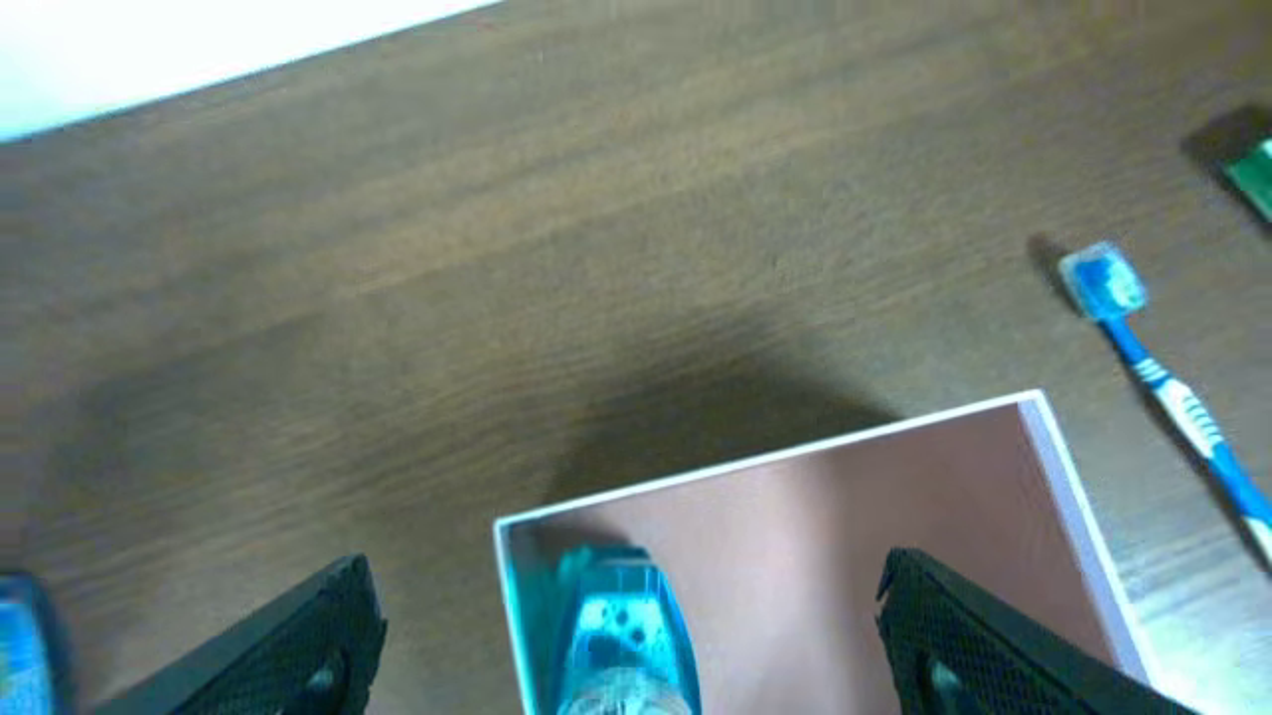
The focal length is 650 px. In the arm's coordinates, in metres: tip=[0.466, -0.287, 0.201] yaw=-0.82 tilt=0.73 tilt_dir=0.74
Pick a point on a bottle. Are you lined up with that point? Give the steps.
Bottle: pixel (627, 572)
Going straight down, the gripper lands at: (629, 566)
Offset right in the image ≈ -0.001 m
Offset up in the image ≈ -0.001 m
Image right, in the arm's axes = (cos(yaw), sin(yaw)) = (cos(-0.82), sin(-0.82)) = (0.682, -0.731)
Image up, in the arm's axes = (-sin(yaw), cos(yaw)) = (0.731, 0.682)
Move = offset right · image right + offset up · image up = -0.001 · (0.682, -0.731) + (-0.001) · (0.731, 0.682) = (-0.001, 0.000) m
New position = tip + move = (0.466, -0.287) + (-0.001, 0.000) = (0.465, -0.287) m
Length of the move = √((-0.001)² + 0.000²) = 0.001 m
Lined up (within 0.02 m)? 0.001 < 0.02, so yes
